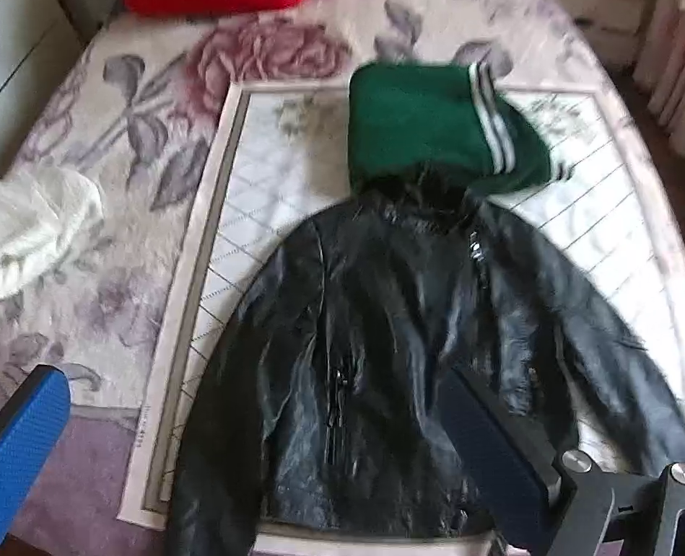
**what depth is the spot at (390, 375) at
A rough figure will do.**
Close to 0.58 meters.

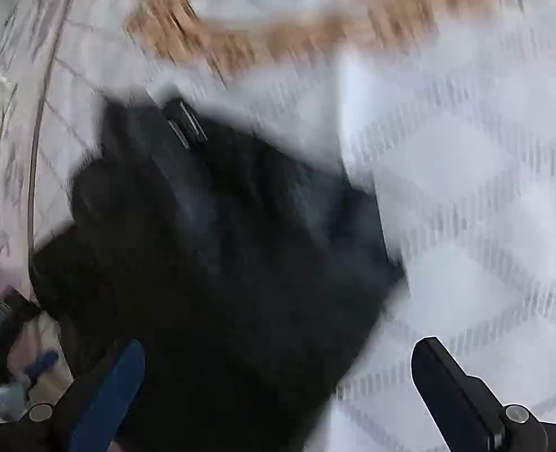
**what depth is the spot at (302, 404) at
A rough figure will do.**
Close to 0.18 meters.

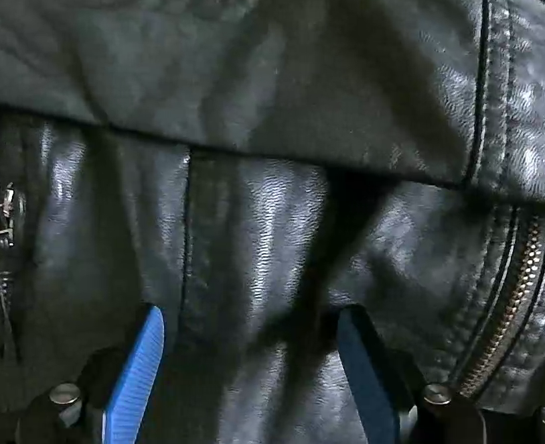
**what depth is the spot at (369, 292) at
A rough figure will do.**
Close to 0.11 meters.

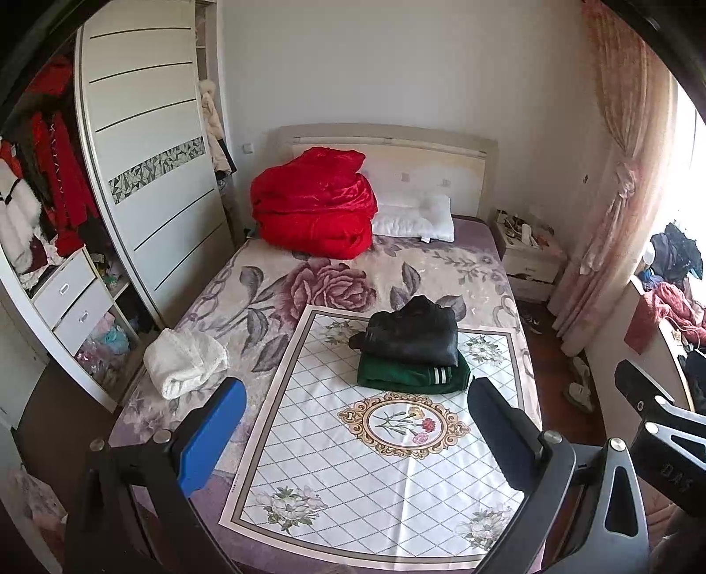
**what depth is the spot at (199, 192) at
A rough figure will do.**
Close to 1.58 meters.

